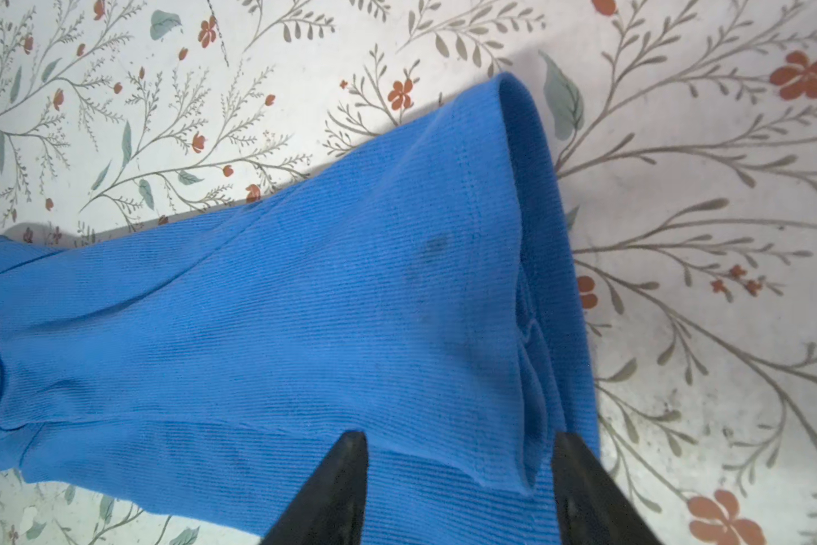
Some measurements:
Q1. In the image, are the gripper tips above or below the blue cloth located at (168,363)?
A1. Below.

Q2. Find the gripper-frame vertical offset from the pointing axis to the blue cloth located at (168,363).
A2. Down 6.5 centimeters.

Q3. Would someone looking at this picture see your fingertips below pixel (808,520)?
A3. No.

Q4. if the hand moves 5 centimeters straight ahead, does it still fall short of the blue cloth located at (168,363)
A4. Yes.

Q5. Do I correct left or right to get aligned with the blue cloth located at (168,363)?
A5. left

